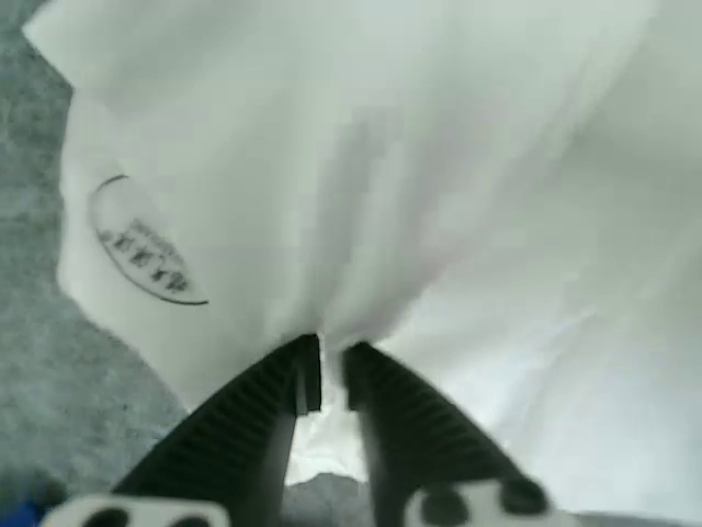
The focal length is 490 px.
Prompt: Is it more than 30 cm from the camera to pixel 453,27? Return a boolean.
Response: false

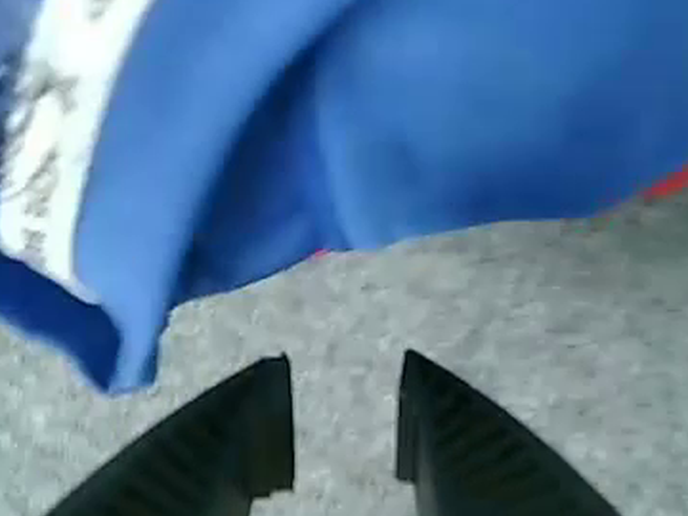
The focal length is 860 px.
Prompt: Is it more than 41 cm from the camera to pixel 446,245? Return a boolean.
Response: false

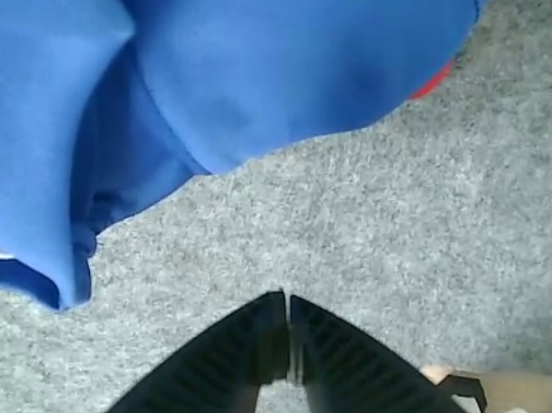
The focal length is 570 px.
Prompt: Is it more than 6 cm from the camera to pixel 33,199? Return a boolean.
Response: true

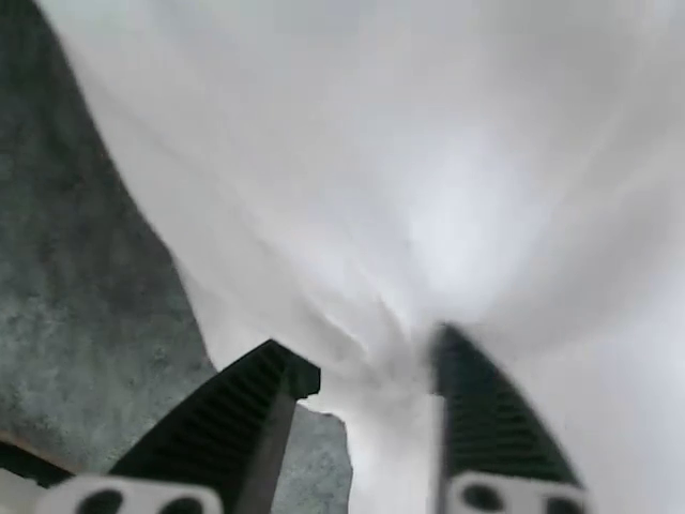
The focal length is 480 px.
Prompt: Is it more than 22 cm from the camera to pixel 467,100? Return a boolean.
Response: false

